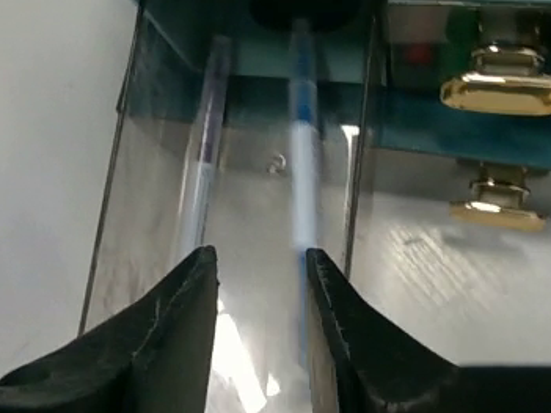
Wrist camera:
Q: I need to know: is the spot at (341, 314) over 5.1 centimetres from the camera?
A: yes
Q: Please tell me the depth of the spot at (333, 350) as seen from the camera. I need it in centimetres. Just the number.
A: 8.6
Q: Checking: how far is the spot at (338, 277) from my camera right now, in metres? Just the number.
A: 0.121
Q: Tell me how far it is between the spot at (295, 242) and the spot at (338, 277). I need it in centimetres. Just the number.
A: 10.8
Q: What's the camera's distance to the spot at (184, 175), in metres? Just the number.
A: 0.244
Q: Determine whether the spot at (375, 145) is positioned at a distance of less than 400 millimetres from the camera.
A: yes
